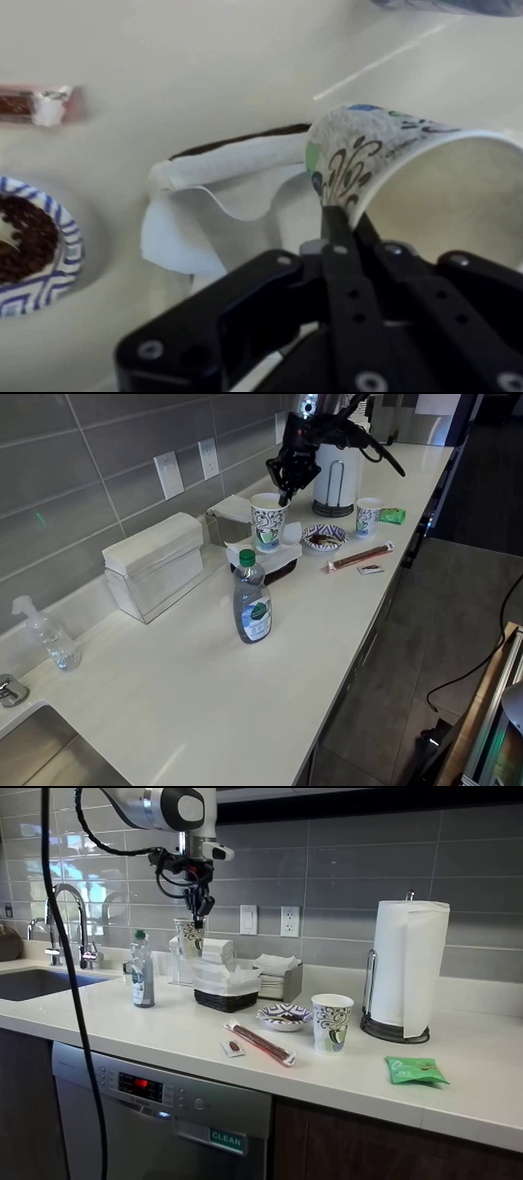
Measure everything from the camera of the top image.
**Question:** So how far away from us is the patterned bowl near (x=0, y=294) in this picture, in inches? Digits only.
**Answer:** 15.3

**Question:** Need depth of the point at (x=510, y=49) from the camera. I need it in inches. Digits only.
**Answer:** 16.4

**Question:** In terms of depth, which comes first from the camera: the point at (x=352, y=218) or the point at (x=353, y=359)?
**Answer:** point at (x=353, y=359)

